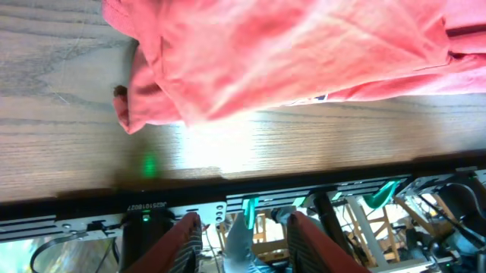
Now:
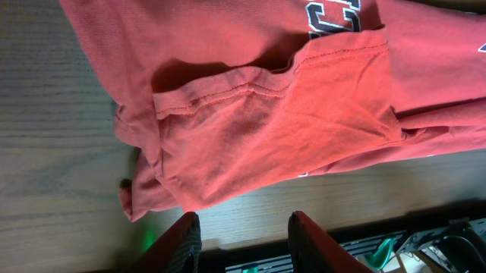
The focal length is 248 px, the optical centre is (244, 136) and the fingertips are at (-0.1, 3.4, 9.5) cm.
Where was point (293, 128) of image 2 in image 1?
[320, 36]
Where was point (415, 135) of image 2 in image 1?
[461, 61]
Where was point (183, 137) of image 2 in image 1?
[187, 21]
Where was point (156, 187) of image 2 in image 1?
[155, 94]
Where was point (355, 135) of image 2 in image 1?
[391, 53]
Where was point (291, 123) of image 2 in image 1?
[320, 29]
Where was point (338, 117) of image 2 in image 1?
[376, 27]
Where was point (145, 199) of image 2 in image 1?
[143, 107]
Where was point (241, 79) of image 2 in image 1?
out of view
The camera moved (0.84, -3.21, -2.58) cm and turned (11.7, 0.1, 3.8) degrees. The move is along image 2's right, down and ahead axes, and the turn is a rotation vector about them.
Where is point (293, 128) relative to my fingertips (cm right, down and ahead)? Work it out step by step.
In image 1: (320, 36)
Lens distortion: small
With the camera's turn undone = (320, 36) rotated by (-11.7, -0.1, -3.8) degrees = (310, 87)
Parallax in y = 87 - 128 = -41 px
Pixels from centre = 87 - 136 = -49 px
Depth = (focal length · move down - pixels from centre · move ahead) / parallax = (248 · (-3.21) - (-49) · (-2.58)) / (-41) = (-796.08 - 126.42) / (-41) = -922.5 / (-41) = 22.5 cm
Right of the camera = (x - centre x) · depth / focal length = (293 - 244) · 22.5 / 248 = 4.4 cm
Down from the camera = (y - centre y) · depth / focal length = (128 - 136) · 22.5 / 248 = -0.7 cm
From the fingertips = (right, down, depth) - fingertips = (4.4, -0.7, 22.5) - (-0.1, 3.4, 9.5) = (4.5, -4.1, 13.0) cm
Between the fingers? no
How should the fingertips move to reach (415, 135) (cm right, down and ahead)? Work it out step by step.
In image 1: (461, 61)
Lens distortion: small
With the camera's turn undone = (461, 61) rotated by (-11.7, -0.1, -3.8) degrees = (447, 100)
Parallax in y = 100 - 135 = -35 px
Pixels from centre = 100 - 136 = -36 px
Depth = (focal length · move down - pixels from centre · move ahead) / parallax = (248 · (-3.21) - (-36) · (-2.58)) / (-35) = (-796.08 - 92.88) / (-35) = -888.96 / (-35) = 25.4 cm
Right of the camera ≈ 17.8 cm
Down from the camera ≈ -0.2 cm
From the fingertips = (right, down, depth) - fingertips = (17.8, -0.2, 25.4) - (-0.1, 3.4, 9.5) = (17.9, -3.6, 15.9) cm
Between the fingers? no
